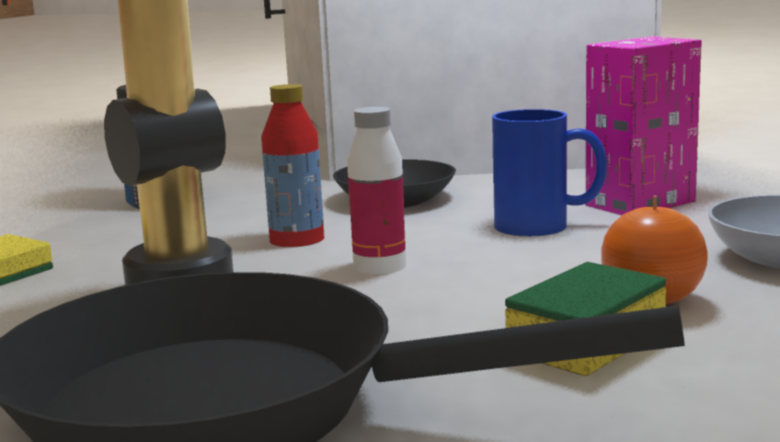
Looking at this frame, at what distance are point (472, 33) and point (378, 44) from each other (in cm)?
10.8

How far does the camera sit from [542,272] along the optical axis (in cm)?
83.3

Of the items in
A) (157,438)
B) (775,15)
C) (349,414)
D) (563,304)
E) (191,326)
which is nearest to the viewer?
(157,438)

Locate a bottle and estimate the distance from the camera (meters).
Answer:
(376,194), 0.829 meters

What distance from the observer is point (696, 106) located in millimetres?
997

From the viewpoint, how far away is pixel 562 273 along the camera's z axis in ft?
2.317

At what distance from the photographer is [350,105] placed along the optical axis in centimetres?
116.4

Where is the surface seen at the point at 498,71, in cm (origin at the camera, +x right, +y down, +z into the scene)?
(12.6, -17.2, 116.0)

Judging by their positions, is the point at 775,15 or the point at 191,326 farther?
the point at 775,15

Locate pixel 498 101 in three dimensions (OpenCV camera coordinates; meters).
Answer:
(0.127, -0.138, 1.169)

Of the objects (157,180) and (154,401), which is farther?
(157,180)

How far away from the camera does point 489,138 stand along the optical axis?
1.180 meters

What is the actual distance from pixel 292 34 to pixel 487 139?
0.624m

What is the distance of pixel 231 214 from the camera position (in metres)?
1.063

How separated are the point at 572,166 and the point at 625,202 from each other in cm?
21.8

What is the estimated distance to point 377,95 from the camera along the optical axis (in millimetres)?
1162

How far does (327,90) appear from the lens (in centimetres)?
116.2

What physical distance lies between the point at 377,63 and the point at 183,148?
16.69 inches

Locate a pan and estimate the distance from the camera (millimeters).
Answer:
[254,357], 676 millimeters
